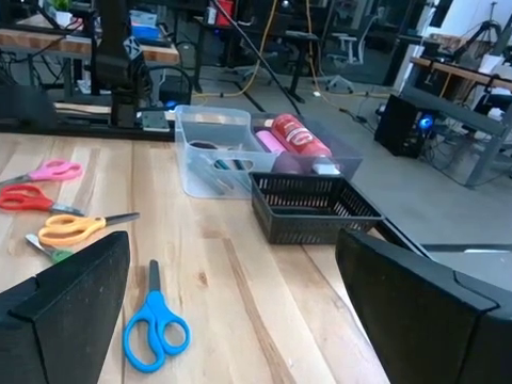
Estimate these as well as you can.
- How far ahead of the fingertips is the blue scissors near (154, 314), measured along the gripper's pointing direction? Tell me briefly.
- Looks like 0.160 m.
- Is the blue scissors near (154, 314) on the left or right of the gripper as seen in the photo? Tell me briefly.
- For the blue scissors near (154, 314), it's left.
- Need the vertical delta between the gripper's pointing axis and the blue scissors near (154, 314) in gripper coordinates. Tell me briefly.
- Approximately 0.161 m down.
